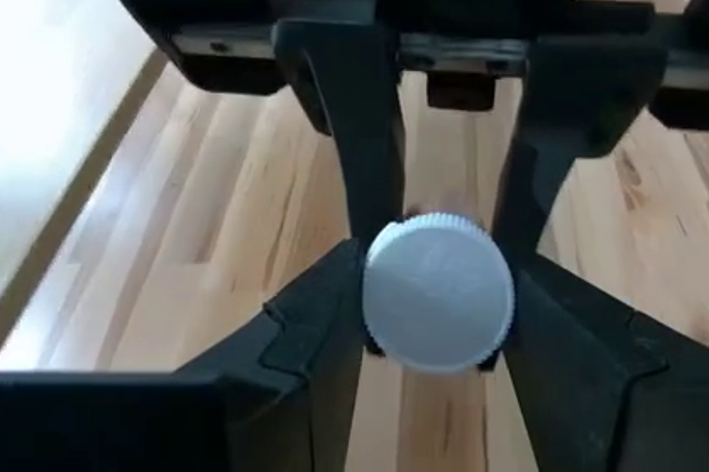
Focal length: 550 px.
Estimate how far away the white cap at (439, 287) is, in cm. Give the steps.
Actual span ~ 2.7 cm
Edges: (439, 210), (439, 373)
Span in pixels = 373 - 210 = 163 px
Depth = focal length * actual span / span in pixels = 550 * 2.7 / 163 = 9.1 cm
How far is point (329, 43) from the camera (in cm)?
13.8
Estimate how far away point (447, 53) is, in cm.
15.0
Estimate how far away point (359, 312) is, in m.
0.088
